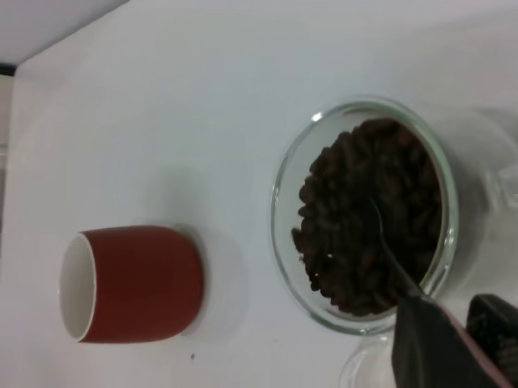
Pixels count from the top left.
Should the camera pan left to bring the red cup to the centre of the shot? yes
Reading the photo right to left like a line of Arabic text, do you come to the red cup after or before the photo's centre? after
